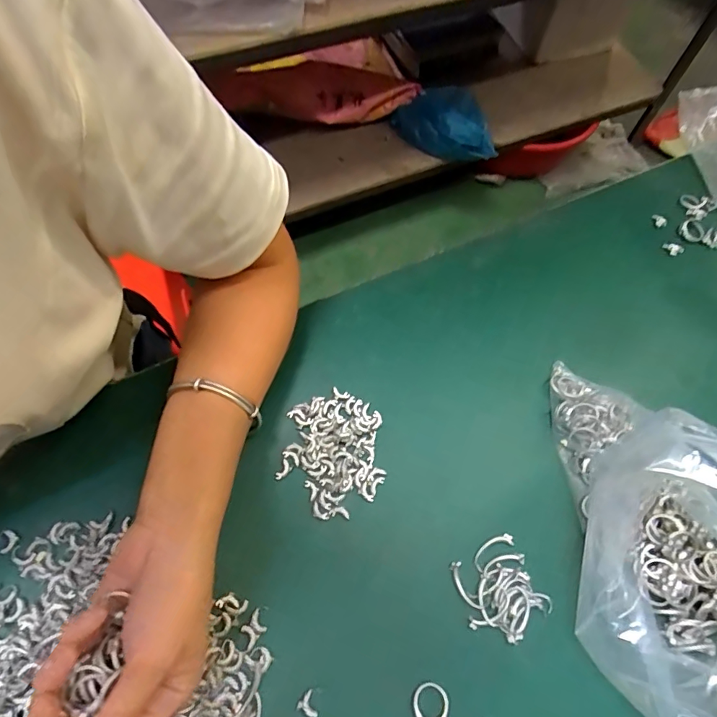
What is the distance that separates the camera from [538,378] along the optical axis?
362mm

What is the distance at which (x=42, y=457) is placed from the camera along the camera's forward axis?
1.037 ft

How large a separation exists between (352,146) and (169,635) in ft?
3.381

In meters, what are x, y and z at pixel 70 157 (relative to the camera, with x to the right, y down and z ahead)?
(-0.110, -0.076, 0.172)

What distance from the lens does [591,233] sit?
41.4cm

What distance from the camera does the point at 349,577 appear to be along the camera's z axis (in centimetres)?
29.9

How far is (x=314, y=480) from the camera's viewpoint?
12.63 inches

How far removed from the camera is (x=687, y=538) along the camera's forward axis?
11.58 inches

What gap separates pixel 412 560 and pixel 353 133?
957mm

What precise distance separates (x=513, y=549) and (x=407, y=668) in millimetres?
101

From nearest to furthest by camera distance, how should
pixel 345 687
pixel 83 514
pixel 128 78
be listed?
1. pixel 128 78
2. pixel 345 687
3. pixel 83 514

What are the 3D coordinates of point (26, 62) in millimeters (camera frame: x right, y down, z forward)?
(-110, -98, 150)

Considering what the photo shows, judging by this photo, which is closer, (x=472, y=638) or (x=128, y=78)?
(x=128, y=78)

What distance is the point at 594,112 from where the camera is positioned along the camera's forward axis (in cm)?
101.5

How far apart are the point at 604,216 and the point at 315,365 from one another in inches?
11.81

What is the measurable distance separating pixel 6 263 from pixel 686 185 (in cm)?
52.2

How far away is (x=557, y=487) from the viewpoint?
332 millimetres

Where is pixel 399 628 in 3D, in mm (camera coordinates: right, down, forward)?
(26, 172, 288)

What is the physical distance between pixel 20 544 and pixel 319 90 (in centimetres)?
104.9

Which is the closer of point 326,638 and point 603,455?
point 326,638

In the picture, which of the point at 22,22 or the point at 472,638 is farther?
the point at 472,638

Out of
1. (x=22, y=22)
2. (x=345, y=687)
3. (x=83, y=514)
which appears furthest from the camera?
(x=83, y=514)

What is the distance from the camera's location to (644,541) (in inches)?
11.92
